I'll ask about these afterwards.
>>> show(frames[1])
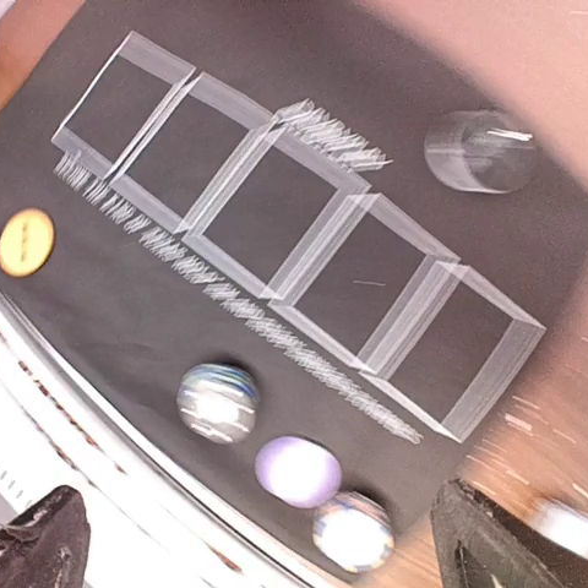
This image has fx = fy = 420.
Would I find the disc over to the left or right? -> left
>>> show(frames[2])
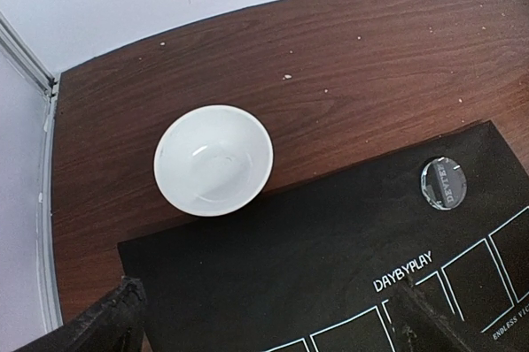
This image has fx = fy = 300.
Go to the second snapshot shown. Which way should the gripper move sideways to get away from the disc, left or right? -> left
